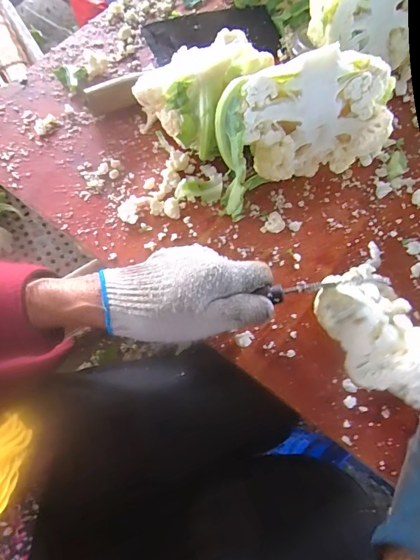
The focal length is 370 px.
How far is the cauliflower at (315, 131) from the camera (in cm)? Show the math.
Edges: (221, 156), (395, 81)
Real span ≈ 18.3 cm
Apparent span = √((395 - 221)² + (156 - 81)²) = 189 px
Depth = focal length × real span / apparent span = 370 × 18.3 / 189 = 35.8 cm
